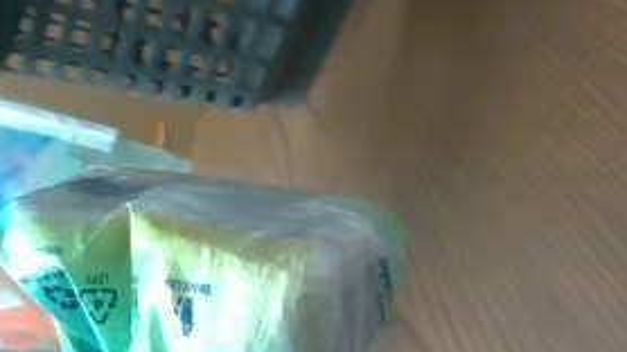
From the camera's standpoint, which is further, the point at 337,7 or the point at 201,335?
the point at 337,7

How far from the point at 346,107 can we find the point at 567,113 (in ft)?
0.770

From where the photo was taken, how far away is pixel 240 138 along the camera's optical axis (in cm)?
78.1

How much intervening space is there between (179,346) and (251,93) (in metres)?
0.532

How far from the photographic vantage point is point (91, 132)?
972mm

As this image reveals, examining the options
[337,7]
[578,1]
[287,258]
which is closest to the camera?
[287,258]

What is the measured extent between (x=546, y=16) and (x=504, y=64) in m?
0.031

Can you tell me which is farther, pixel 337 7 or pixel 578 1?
pixel 337 7

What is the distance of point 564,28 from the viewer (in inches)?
12.93

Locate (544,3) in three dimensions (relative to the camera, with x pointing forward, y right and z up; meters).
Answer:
(0.347, 0.104, 0.078)

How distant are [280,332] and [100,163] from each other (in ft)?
3.203

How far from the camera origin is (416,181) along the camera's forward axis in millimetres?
414

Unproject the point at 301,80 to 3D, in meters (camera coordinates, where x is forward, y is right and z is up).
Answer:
(0.603, -0.012, 0.078)

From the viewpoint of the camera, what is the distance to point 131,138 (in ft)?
3.244

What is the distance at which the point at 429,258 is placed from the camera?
1.251ft

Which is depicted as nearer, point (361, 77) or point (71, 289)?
point (71, 289)

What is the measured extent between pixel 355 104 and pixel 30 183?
64.6 cm

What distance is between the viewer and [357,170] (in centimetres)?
48.6

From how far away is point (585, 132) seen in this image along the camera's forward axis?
302mm

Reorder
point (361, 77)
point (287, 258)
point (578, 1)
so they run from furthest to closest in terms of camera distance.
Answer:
point (361, 77)
point (578, 1)
point (287, 258)

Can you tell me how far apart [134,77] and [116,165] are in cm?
46.5

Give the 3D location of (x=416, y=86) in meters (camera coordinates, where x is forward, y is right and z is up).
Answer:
(0.442, 0.059, 0.052)

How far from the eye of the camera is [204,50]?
56.2 centimetres
